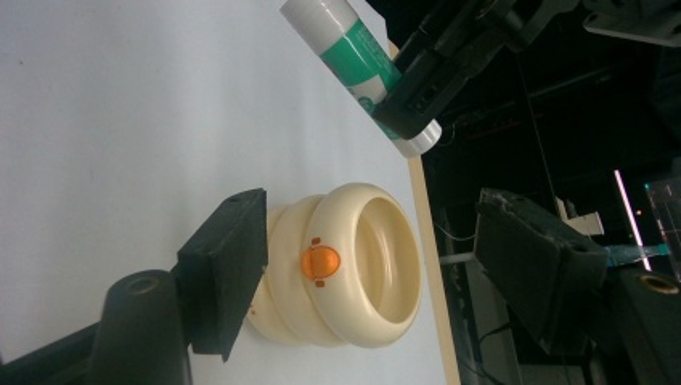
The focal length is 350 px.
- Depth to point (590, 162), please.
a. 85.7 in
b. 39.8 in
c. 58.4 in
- c
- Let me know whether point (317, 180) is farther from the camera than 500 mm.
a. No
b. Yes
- a
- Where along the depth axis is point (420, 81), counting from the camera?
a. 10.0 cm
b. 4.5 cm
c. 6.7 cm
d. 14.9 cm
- d
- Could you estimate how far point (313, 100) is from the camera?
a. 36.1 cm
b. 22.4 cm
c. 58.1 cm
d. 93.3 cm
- a
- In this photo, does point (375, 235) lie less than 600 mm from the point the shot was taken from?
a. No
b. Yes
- b
